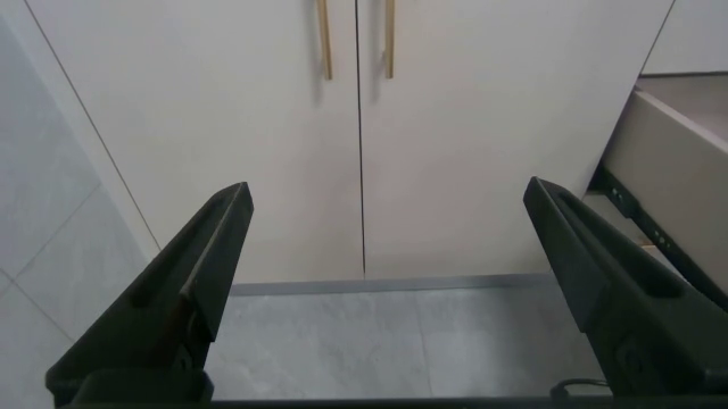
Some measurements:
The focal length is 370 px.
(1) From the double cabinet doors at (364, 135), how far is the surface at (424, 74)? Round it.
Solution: 5 inches
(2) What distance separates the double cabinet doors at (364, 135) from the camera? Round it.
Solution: 23 inches
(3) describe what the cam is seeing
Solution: Two black gripper fingers in front of closed pale cabinet doors with thin gold-coloured handles, over a grey tiled floor, with what looks like an open drawer on the right.
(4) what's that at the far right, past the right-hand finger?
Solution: It looks like a pulled-out drawer with a dark slide rail along its side.
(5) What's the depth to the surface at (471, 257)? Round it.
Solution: 30 inches
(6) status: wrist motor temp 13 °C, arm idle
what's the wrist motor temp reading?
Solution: 13 °C
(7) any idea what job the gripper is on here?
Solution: It's not clear from one frame, but the gripper is empty and facing a closed pair of doors, so it may be about to open them.
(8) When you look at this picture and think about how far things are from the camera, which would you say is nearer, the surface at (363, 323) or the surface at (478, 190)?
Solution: the surface at (478, 190)
